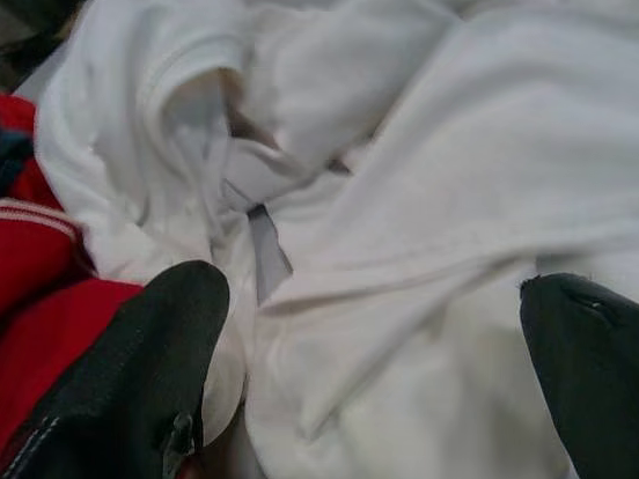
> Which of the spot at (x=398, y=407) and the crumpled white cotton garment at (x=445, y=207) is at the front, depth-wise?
the spot at (x=398, y=407)
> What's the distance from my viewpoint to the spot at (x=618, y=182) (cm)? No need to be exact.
13 centimetres
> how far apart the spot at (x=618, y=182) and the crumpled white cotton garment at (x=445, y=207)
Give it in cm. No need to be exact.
5 centimetres
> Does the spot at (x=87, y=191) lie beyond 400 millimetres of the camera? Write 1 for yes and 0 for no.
0
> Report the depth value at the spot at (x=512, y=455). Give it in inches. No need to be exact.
4 inches
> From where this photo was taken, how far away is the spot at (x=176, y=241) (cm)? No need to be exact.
18 centimetres
